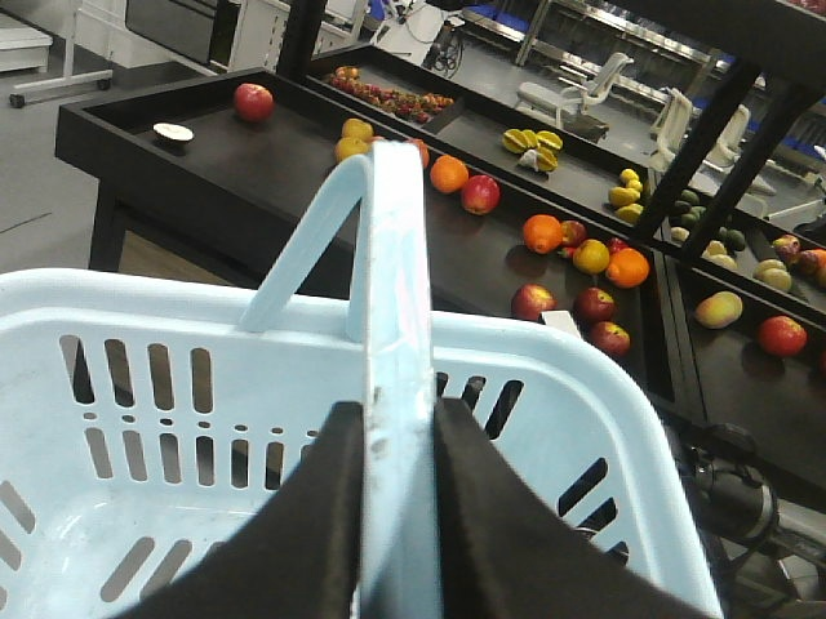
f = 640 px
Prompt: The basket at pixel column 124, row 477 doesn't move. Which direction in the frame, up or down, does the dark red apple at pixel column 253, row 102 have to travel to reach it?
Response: down

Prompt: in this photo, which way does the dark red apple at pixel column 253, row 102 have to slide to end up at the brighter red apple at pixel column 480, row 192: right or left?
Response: right

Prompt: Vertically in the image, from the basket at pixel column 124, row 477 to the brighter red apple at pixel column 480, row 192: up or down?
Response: up

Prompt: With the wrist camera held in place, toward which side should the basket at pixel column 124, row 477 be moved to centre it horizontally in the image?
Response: right

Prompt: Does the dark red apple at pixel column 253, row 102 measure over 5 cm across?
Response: yep

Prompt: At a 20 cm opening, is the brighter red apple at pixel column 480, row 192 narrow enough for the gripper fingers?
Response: yep

